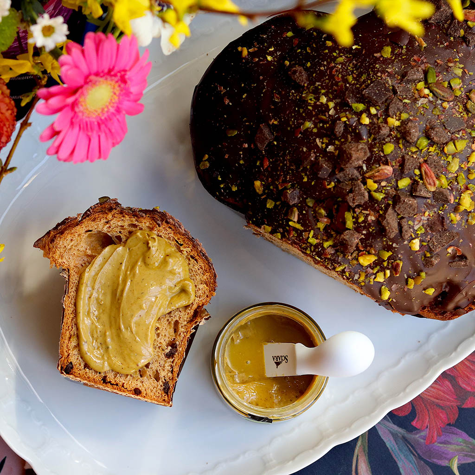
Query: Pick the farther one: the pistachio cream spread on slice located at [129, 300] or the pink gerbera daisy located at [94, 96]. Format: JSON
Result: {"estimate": "pistachio cream spread on slice"}
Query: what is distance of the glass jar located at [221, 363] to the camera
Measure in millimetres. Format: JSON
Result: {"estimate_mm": 510}
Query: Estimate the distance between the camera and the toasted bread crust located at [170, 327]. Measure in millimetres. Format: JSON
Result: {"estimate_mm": 503}
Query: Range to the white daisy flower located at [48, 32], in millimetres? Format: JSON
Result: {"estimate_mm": 322}
